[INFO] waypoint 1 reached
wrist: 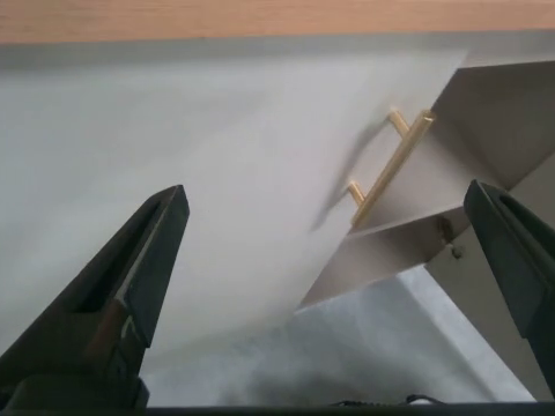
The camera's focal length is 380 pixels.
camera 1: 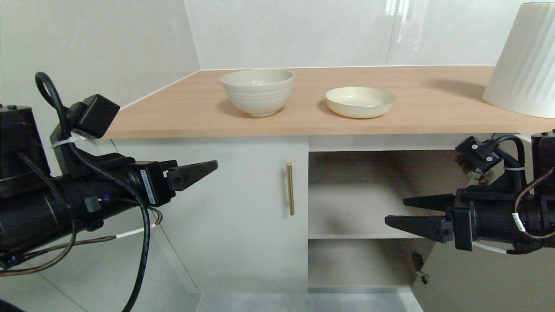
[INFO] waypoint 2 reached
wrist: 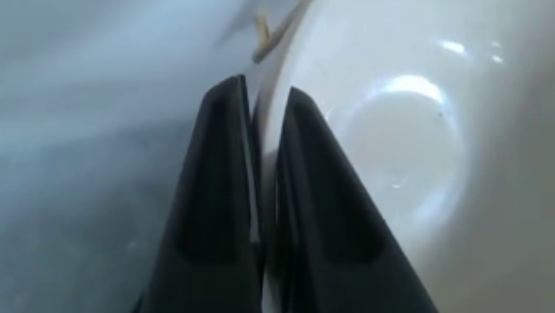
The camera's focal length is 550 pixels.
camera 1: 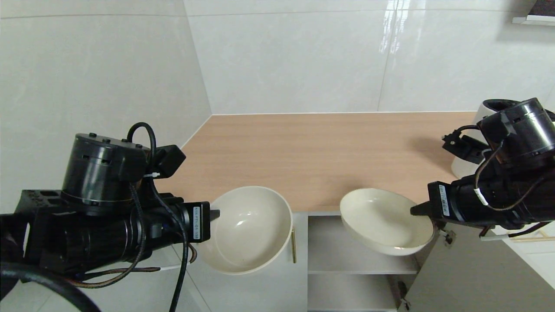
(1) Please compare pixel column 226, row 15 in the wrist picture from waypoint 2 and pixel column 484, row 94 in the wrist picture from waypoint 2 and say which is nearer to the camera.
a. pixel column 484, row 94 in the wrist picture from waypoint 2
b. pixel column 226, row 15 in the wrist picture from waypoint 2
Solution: a
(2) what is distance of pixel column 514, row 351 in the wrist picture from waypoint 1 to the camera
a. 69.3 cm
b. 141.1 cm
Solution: a
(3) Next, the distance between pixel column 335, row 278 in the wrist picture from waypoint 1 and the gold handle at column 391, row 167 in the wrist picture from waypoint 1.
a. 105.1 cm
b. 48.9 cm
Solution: b
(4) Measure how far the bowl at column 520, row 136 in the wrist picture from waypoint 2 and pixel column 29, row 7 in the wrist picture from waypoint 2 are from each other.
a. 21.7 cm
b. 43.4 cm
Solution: a
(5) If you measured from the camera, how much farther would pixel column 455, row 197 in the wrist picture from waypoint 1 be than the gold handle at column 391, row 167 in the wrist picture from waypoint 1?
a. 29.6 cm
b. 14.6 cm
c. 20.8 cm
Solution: a
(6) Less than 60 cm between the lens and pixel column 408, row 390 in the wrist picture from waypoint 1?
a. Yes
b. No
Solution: b
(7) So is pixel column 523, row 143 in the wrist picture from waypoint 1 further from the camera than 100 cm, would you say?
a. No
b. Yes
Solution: a
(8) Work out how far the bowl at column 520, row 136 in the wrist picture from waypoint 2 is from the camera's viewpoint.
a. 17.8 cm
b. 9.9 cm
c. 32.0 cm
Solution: a
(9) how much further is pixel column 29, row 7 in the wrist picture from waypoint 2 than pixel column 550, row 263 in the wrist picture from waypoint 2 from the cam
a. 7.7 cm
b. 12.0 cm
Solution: a
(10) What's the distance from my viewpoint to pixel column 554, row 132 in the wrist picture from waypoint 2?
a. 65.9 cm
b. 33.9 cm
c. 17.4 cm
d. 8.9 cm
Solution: c
